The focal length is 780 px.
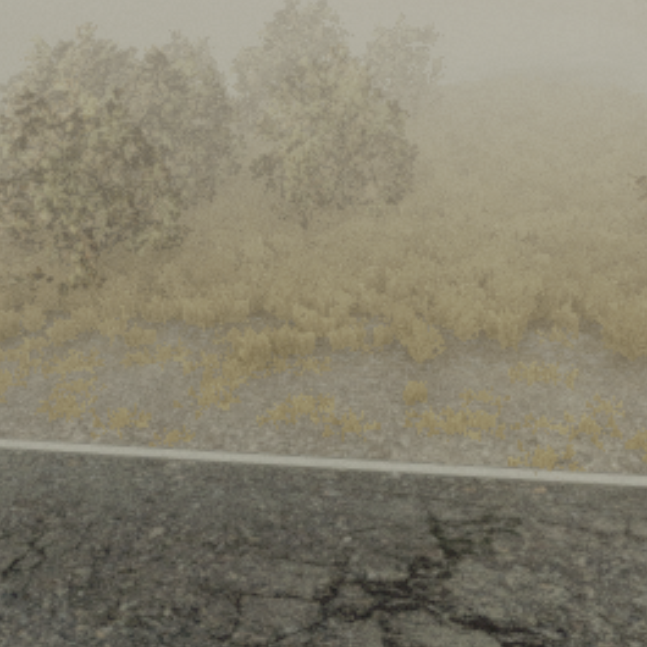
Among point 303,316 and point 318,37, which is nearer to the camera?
point 303,316

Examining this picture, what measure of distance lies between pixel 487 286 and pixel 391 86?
13330mm

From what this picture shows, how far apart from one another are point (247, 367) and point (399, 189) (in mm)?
6941

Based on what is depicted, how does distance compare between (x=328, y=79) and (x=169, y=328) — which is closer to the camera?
(x=169, y=328)

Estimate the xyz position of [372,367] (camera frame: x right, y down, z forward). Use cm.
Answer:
(58, 50, 953)

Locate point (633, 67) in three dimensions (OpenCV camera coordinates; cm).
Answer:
(1200, -1001, 2993)

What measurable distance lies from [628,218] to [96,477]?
33.1 ft

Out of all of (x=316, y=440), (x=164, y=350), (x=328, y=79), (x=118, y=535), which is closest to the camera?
(x=118, y=535)

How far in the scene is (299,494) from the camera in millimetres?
7130

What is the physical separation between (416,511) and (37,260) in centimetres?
919

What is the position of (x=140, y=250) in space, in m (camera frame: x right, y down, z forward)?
(-3.00, -1.23, 12.65)

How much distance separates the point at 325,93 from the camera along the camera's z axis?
579 inches

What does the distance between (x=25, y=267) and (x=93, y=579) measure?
796 cm

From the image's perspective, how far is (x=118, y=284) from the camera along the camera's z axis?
39.8 feet

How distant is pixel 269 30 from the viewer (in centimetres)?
2116

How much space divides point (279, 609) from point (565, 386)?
444cm

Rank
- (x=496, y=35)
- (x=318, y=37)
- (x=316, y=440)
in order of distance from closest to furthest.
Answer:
(x=316, y=440) < (x=318, y=37) < (x=496, y=35)

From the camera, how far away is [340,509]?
689 cm

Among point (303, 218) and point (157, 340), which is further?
point (303, 218)

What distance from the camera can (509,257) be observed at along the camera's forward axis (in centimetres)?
1222

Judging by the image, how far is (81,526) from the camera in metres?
6.89
